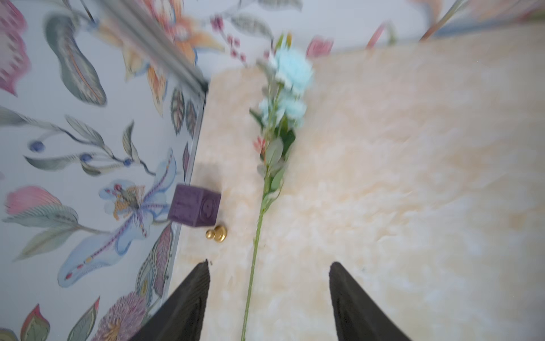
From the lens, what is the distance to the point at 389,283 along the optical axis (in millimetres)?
238

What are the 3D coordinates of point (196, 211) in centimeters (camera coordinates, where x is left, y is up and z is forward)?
(11.1, -6.4, 29.0)

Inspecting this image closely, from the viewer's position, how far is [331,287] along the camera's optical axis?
93mm

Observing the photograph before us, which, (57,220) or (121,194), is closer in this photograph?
(57,220)

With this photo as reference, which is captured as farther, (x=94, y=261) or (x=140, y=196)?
(x=140, y=196)

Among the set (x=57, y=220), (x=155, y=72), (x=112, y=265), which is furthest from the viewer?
(x=155, y=72)

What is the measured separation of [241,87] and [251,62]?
51 mm

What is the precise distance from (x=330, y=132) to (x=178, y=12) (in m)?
0.31

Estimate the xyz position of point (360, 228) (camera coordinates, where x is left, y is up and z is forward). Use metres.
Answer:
(-0.125, -0.080, 0.262)

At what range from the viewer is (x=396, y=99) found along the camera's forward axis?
290 millimetres

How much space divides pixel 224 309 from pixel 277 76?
32.8cm

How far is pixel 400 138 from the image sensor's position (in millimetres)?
274

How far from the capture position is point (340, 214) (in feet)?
0.90

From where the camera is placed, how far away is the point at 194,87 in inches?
17.25

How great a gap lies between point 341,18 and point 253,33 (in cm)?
14.4

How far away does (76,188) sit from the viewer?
273 millimetres

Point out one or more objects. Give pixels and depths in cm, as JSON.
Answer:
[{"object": "table", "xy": [413, 177], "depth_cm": 25.8}, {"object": "blue flower spray", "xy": [295, 73], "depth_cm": 25.0}]

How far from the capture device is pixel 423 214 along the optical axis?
0.24 m
